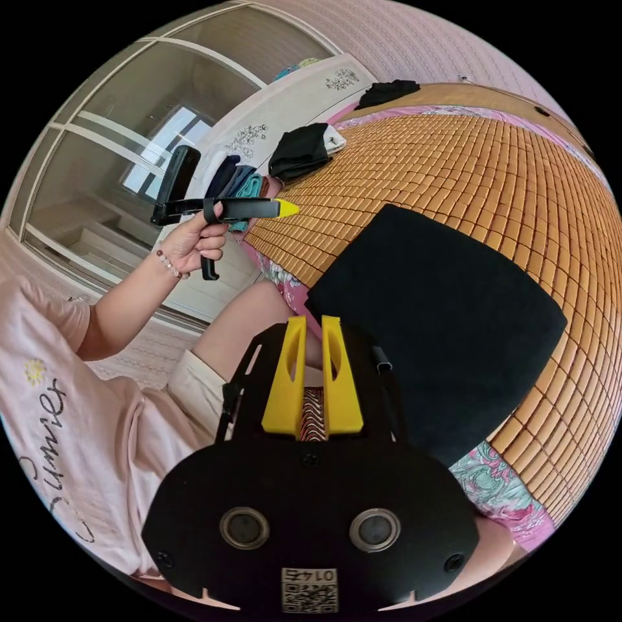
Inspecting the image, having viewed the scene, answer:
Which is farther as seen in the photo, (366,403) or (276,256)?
(276,256)

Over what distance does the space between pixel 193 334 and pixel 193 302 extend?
0.34 m

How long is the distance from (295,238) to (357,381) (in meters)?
0.49

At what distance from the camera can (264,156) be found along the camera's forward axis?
0.88m

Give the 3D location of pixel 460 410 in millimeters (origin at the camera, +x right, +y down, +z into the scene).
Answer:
(174, 108, 156)

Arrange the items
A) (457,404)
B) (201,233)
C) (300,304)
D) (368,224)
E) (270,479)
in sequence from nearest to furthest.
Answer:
(270,479) < (457,404) < (201,233) < (368,224) < (300,304)

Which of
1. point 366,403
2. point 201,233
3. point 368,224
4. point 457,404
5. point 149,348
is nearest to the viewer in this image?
point 366,403

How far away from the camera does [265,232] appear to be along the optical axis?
63.0 cm

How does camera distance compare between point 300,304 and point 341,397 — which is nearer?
point 341,397

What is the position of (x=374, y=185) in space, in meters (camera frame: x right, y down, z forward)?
(0.155, -0.334, 0.373)

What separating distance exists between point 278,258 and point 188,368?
37.0cm

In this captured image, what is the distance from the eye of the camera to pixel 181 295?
1.35 metres

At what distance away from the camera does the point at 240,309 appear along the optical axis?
43.6 cm

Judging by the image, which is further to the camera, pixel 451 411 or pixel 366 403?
pixel 451 411

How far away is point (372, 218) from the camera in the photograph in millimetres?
341

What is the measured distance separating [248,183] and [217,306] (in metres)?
1.29

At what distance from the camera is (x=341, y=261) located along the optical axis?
326mm

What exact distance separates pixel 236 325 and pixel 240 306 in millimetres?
65

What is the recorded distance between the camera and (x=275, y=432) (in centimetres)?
5.7

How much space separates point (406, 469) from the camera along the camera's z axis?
0.127ft

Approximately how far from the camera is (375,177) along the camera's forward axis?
1.253 ft

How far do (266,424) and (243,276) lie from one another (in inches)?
65.86

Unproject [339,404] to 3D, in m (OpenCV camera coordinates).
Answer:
(0.010, 0.033, 0.066)
